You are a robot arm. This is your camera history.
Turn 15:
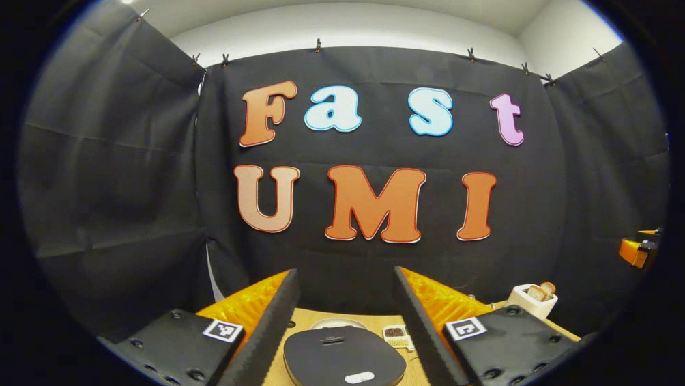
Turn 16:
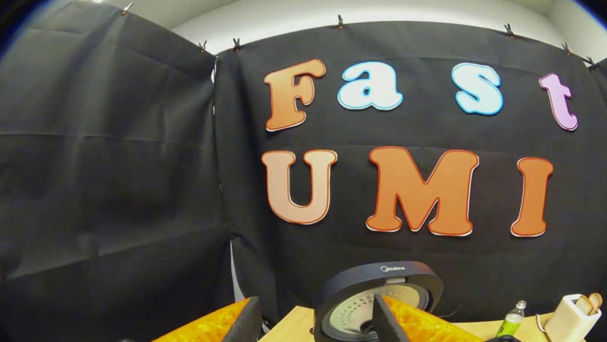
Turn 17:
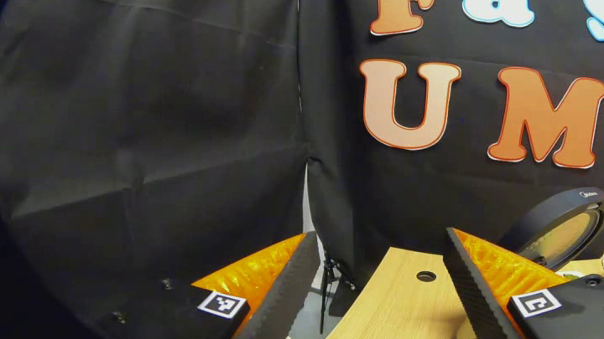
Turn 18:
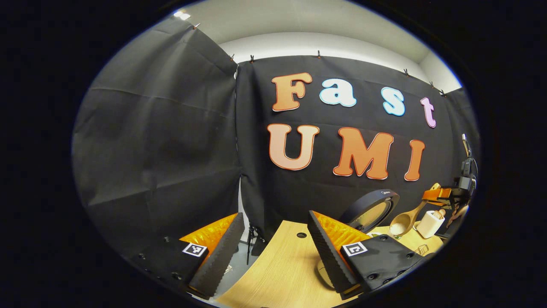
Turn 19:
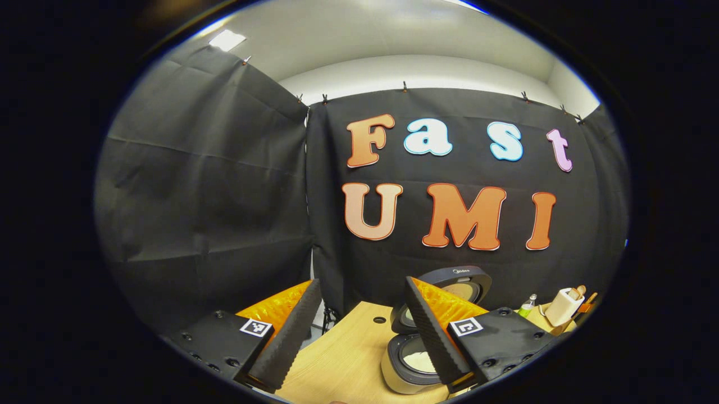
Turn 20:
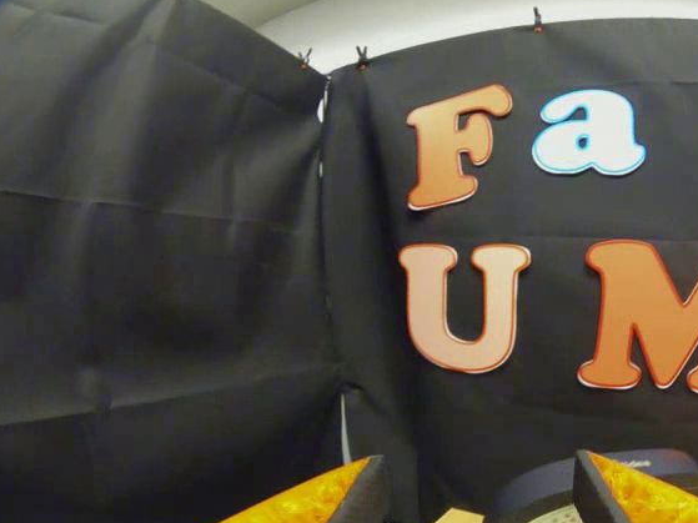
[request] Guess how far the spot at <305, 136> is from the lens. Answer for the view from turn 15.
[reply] approximately 83.4 cm
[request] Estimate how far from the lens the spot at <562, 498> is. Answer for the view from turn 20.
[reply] approximately 21.3 cm
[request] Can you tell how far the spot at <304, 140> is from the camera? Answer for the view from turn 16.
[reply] approximately 89.3 cm
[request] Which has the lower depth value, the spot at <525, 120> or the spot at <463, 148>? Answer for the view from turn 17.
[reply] the spot at <525, 120>
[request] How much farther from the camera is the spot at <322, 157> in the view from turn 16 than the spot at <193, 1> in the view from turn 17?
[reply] 36.6 cm
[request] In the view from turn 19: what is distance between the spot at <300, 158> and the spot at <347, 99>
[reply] approximately 53.2 cm
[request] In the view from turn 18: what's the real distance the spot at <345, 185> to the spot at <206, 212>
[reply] approximately 82.3 cm
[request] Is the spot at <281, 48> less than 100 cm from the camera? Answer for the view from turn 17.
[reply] yes
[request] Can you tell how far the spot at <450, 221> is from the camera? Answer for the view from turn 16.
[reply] approximately 65.4 cm
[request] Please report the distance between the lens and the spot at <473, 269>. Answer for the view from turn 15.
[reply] approximately 75.4 cm
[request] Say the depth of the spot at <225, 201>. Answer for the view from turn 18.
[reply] approximately 81.1 cm
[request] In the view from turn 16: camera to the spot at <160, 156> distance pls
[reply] approximately 77.5 cm
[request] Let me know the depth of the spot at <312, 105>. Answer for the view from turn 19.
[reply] approximately 103.2 cm
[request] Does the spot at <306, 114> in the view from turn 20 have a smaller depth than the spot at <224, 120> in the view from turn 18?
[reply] no
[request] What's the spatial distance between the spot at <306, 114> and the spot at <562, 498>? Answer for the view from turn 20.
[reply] approximately 117.4 cm
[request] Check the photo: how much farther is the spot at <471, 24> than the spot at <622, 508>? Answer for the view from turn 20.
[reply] approximately 83.8 cm
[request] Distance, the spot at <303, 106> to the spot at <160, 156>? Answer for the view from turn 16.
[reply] approximately 58.0 cm
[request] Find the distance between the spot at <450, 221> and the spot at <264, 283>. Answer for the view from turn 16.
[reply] approximately 89.8 cm
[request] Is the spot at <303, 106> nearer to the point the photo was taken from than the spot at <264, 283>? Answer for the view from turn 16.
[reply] yes
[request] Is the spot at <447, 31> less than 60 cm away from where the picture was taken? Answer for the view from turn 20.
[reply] no
